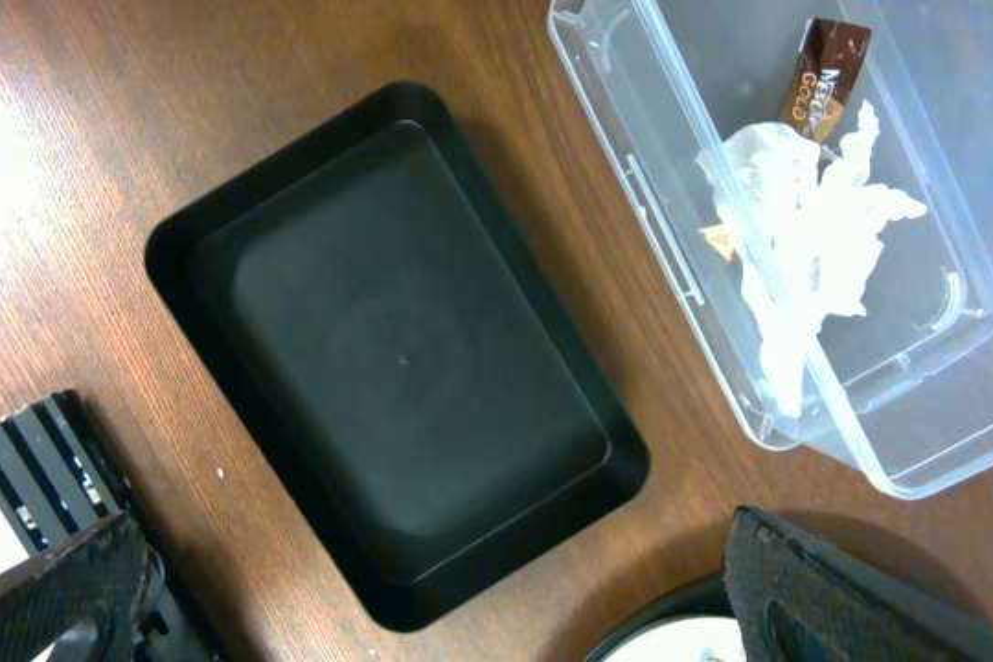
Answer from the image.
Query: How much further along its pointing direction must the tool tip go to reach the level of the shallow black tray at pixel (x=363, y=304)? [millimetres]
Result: 265mm
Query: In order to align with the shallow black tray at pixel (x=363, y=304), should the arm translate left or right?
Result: Left
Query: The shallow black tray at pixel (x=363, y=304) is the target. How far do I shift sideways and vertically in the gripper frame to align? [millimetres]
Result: 48mm to the left and 73mm down
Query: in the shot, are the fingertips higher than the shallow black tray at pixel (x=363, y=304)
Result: No
